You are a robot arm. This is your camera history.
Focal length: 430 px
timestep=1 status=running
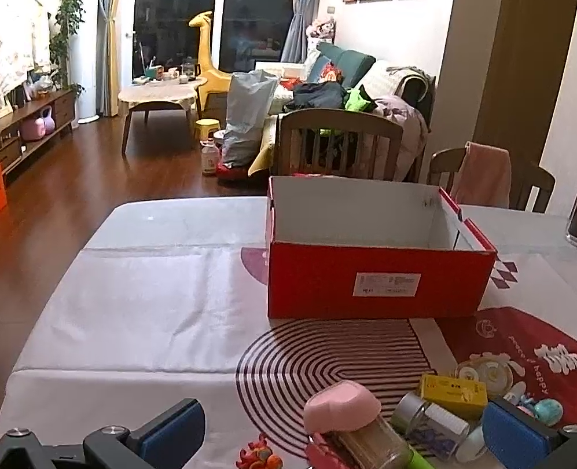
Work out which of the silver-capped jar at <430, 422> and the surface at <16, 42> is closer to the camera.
Comparing how far the silver-capped jar at <430, 422> and the surface at <16, 42> are from the camera, the nearer is the silver-capped jar at <430, 422>.
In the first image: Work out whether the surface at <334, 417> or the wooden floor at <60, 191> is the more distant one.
Out of the surface at <334, 417> and the wooden floor at <60, 191>, the one further from the camera is the wooden floor at <60, 191>.
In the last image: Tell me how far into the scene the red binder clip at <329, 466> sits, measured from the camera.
As far as I can tell, the red binder clip at <329, 466> is 0.325 m from the camera.
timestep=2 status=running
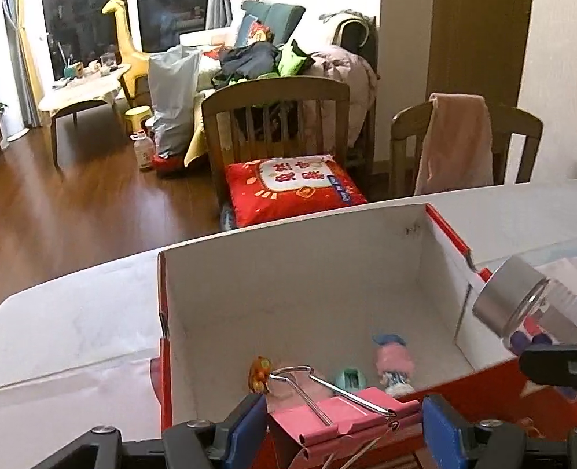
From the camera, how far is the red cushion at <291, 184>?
The red cushion at <291, 184> appears at a camera distance of 1.127 m.
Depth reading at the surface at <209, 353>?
The scene depth at the surface at <209, 353> is 0.423 m.
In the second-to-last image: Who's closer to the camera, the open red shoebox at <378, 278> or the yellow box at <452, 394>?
Depth-wise, of the open red shoebox at <378, 278> and the yellow box at <452, 394>, the nearer is the yellow box.
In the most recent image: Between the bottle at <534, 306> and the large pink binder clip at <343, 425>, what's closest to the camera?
Of the bottle at <534, 306> and the large pink binder clip at <343, 425>, the lower depth value goes to the large pink binder clip.
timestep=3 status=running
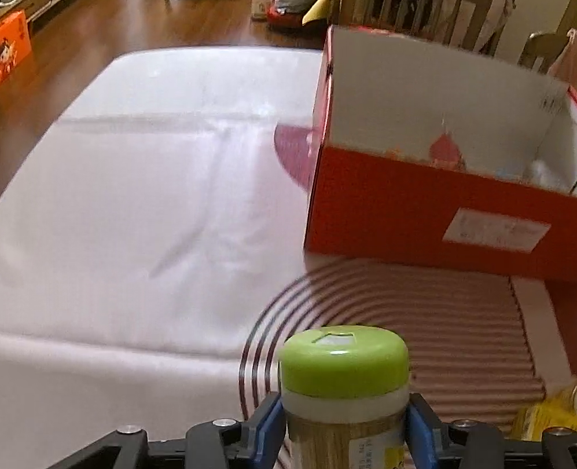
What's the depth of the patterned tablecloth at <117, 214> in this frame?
The range from the camera to the patterned tablecloth at <117, 214> is 0.356 m.
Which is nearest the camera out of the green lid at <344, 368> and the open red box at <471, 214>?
In this photo, of the green lid at <344, 368> and the open red box at <471, 214>, the one closer to the camera is the green lid.
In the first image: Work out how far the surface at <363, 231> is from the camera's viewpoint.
In camera coordinates, the surface at <363, 231> has a depth of 0.702 m.
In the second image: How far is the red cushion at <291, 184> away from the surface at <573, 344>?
The Euclidean distance from the red cushion at <291, 184> to the surface at <573, 344> measures 1.010 m.
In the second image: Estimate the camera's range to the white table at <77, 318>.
The distance between the lens and the white table at <77, 318> is 0.492 m.
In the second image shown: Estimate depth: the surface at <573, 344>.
The surface at <573, 344> is at a depth of 0.136 m.
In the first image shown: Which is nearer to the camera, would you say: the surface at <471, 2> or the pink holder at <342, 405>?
Looking at the surface at <471, 2> and the pink holder at <342, 405>, the camera sits closer to the pink holder at <342, 405>.
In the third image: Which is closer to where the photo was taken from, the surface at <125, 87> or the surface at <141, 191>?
Between the surface at <125, 87> and the surface at <141, 191>, the lens is nearest to the surface at <141, 191>.
